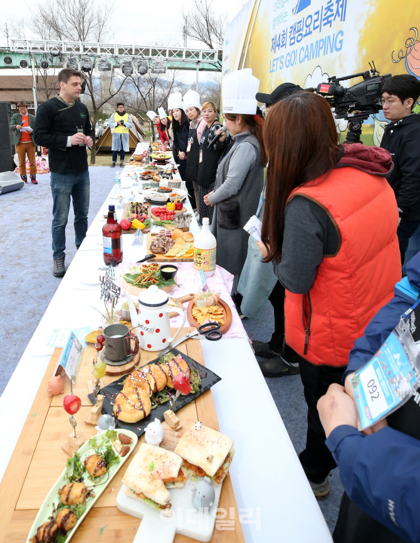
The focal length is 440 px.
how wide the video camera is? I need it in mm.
289
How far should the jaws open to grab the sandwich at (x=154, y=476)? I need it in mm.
118
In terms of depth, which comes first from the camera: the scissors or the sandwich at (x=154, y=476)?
sandwich
